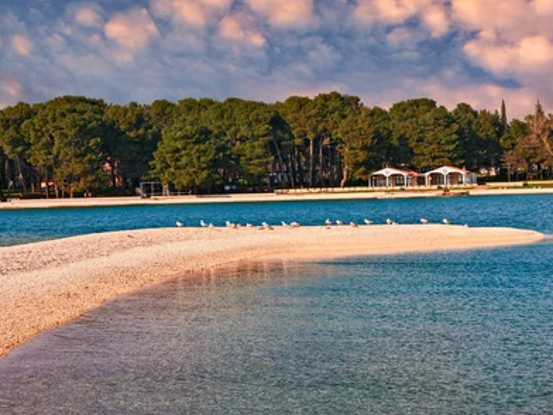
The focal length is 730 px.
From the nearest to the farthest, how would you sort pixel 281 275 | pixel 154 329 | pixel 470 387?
pixel 470 387, pixel 154 329, pixel 281 275

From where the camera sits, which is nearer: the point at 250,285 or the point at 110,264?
the point at 250,285

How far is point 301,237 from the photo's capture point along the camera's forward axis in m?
39.3

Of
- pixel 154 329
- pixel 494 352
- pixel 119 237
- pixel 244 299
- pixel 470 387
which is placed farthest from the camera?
pixel 119 237

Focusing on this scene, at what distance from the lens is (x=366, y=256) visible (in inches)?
1258

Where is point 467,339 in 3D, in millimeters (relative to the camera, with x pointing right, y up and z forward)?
(3791, -2621, 14544)

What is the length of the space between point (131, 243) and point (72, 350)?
24.0 metres

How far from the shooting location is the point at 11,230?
5603 centimetres

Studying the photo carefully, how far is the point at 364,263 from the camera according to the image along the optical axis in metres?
29.0

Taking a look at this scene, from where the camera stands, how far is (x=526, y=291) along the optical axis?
67.7 feet

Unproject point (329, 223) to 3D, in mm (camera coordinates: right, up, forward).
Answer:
(3724, -1156, 51639)

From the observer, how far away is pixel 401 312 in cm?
1762

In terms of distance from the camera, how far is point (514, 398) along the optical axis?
419 inches

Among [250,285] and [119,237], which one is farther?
[119,237]

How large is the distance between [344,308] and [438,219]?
4381 centimetres

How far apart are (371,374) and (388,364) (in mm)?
731

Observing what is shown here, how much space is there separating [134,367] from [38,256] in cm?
1897

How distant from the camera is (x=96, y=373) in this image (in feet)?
39.9

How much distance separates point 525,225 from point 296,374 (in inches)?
1623

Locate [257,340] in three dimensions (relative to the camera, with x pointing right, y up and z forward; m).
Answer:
(-0.39, -2.70, 14.69)

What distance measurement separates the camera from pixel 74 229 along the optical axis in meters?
57.1

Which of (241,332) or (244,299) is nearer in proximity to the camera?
(241,332)

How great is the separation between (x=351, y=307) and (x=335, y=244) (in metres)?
18.1
